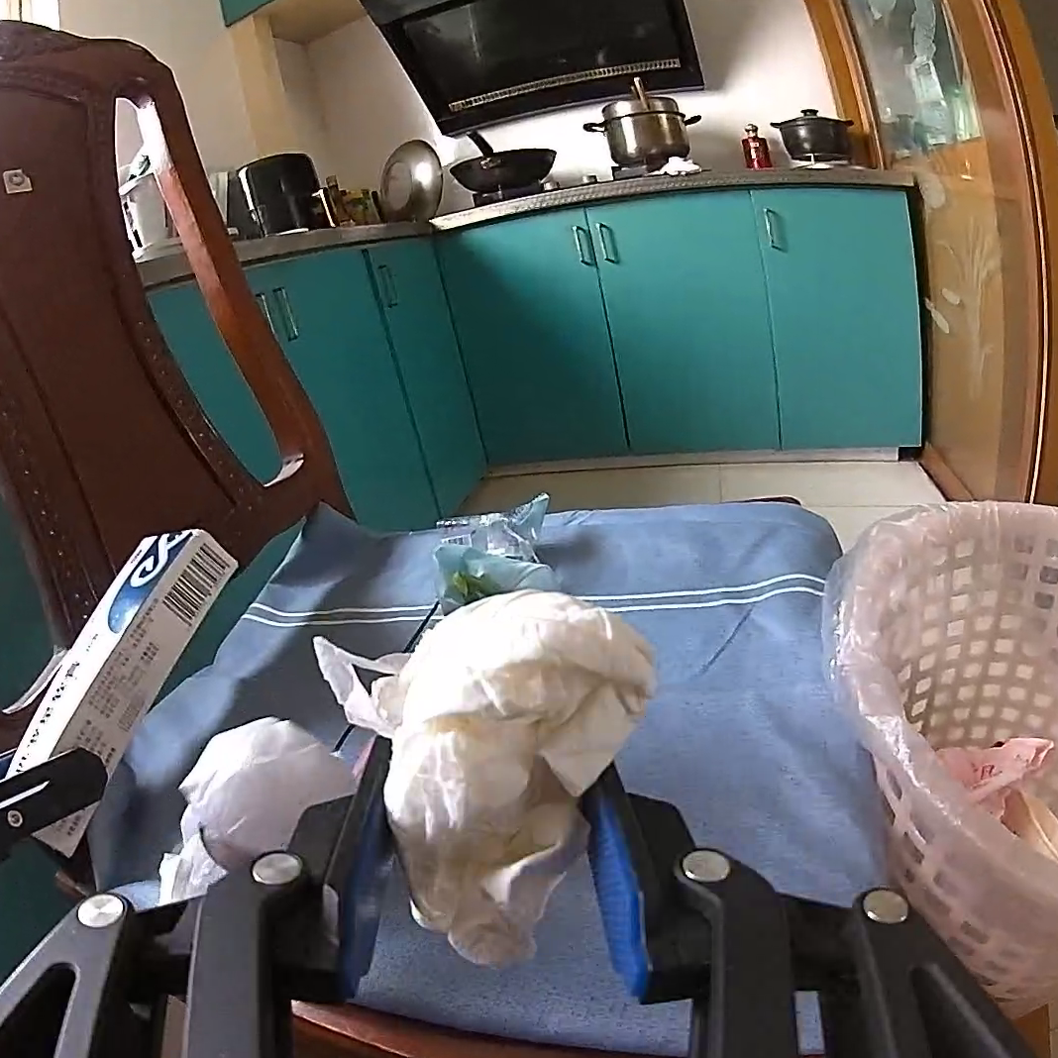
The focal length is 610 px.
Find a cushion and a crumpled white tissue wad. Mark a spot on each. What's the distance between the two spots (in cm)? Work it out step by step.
Cushion: pixel (701, 689), depth ≈ 28.7 cm
Crumpled white tissue wad: pixel (513, 730), depth ≈ 10.4 cm
Offset in the image plane ≈ 10.1 cm
Depth offset = 28.7 − 10.4 = 18.3 cm
Distance = √(offset in the image plane² + depth offset²) = √(10.1² + 18.3²) = 20.9 cm
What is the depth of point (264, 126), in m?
1.405
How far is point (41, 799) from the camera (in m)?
0.141
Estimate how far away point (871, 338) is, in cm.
122.0
